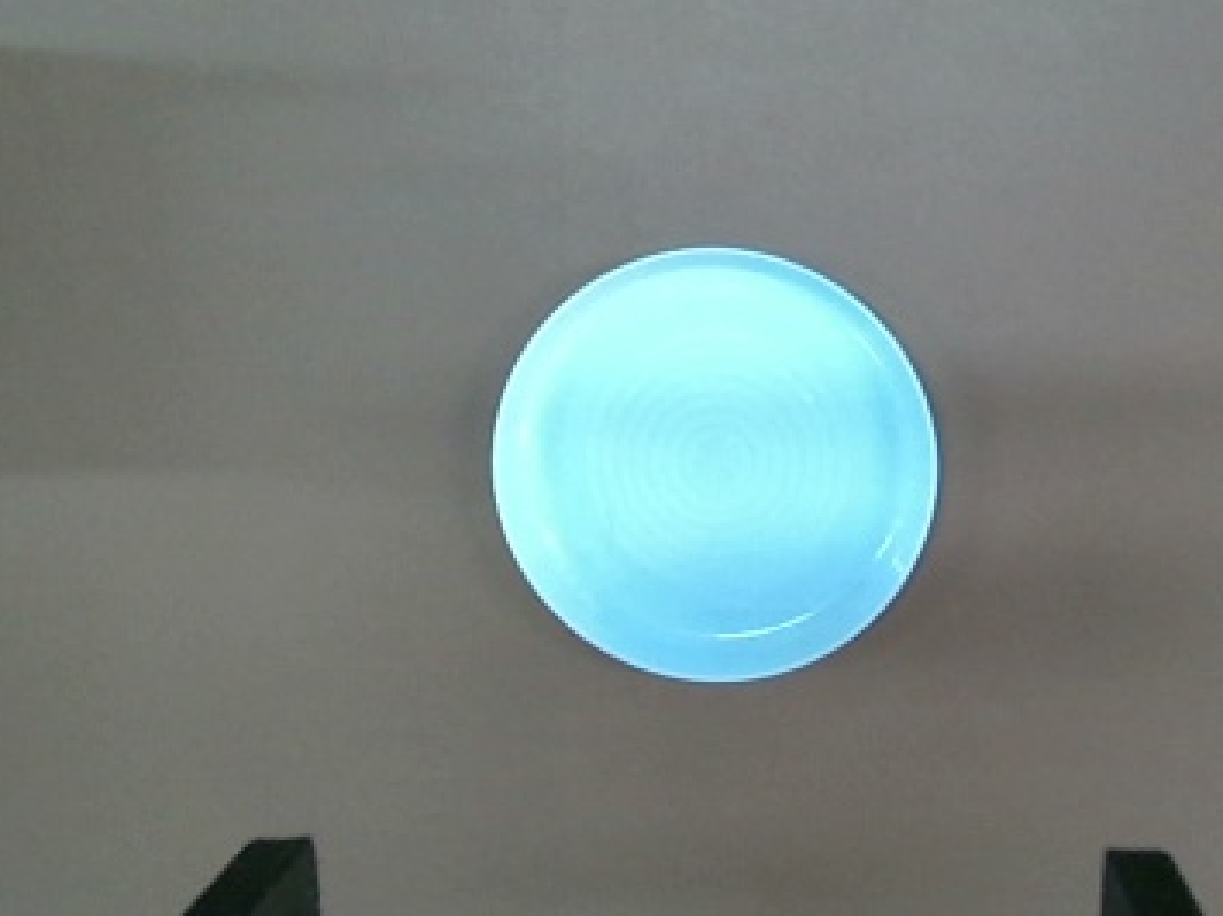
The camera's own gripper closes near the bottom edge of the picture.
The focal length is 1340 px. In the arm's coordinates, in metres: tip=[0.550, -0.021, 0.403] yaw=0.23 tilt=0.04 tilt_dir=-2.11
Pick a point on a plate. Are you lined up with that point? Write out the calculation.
Plate: pixel (714, 459)
Going straight down, the gripper lands at: (806, 397)
Offset right in the image ≈ -0.039 m
Offset up in the image ≈ -0.026 m
Image right, in the arm's axes = (cos(yaw), sin(yaw)) = (cos(0.23), sin(0.23)) = (0.974, 0.228)
Image up, in the arm's axes = (-sin(yaw), cos(yaw)) = (-0.228, 0.974)
Move = offset right × image right + offset up × image up = -0.039 × (0.974, 0.228) + (-0.026) × (-0.228, 0.974) = (-0.032, -0.034) m
Goal = tip + move = (0.550, -0.021) + (-0.032, -0.034) = (0.518, -0.055) m
Length of the move = √((-0.032)² + (-0.034)²) = 0.047 m
Lined up (within 0.02 m)? 0.047 ≥ 0.02, so no
